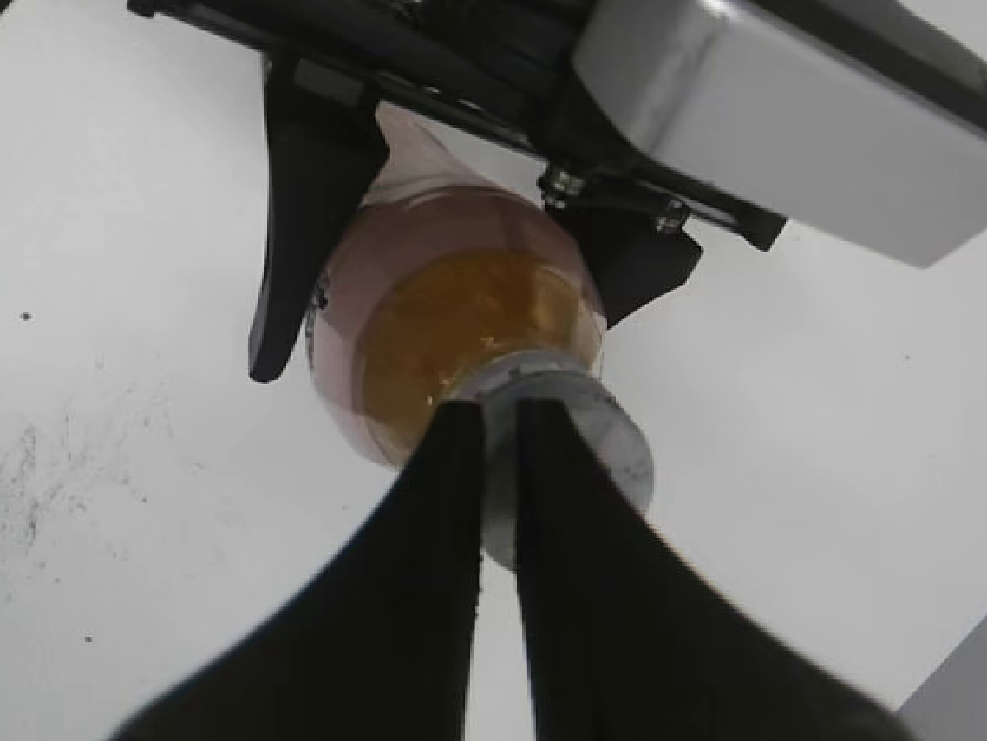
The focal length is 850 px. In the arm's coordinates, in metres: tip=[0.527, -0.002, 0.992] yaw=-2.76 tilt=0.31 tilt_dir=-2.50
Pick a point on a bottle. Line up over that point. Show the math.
Bottle: pixel (460, 294)
Spot straight below the gripper: (458, 396)
Error right in the image ≈ 0.004 m
Error up in the image ≈ 0.015 m
Image right, in the arm's axes = (cos(yaw), sin(yaw)) = (cos(-2.76), sin(-2.76)) = (-0.928, -0.372)
Image up, in the arm's axes = (-sin(yaw), cos(yaw)) = (0.372, -0.928)
Move = error right × image right + error up × image up = 0.004 × (-0.928, -0.372) + 0.015 × (0.372, -0.928) = (0.002, -0.015) m
New position = tip + move = (0.527, -0.002) + (0.002, -0.015) = (0.529, -0.017) m
Distance to move = √(0.002² + (-0.015)²) = 0.015 m
Lined up before the move (within 0.02 m)? 0.015 < 0.02, so yes
